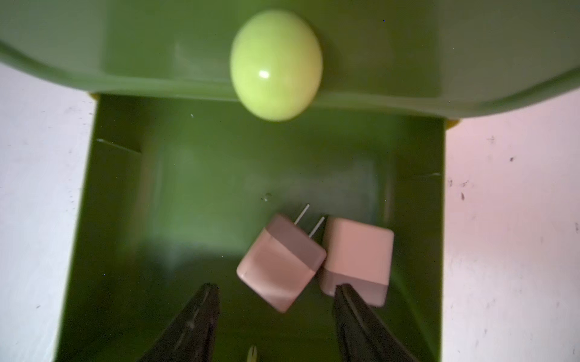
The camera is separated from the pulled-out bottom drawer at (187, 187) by 153 millimetres.
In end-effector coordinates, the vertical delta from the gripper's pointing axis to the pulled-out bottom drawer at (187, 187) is 15 millimetres up.
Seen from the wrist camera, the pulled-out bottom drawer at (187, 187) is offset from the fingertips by 73 millimetres to the left.
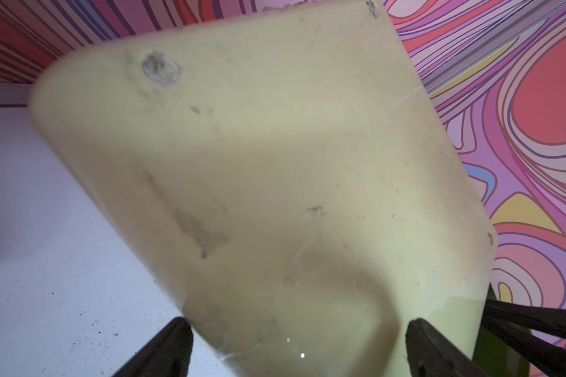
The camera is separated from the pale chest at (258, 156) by 82 millimetres.
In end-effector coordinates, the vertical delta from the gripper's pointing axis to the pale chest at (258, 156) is 63 millimetres up.
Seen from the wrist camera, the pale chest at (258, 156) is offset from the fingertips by 16 millimetres to the left.
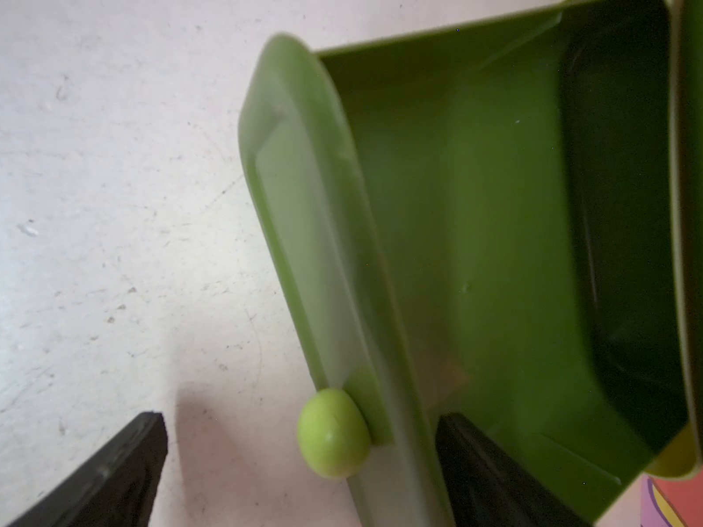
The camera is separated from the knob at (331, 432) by 89 millimetres.
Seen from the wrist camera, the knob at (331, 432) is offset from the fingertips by 6 millimetres to the right.
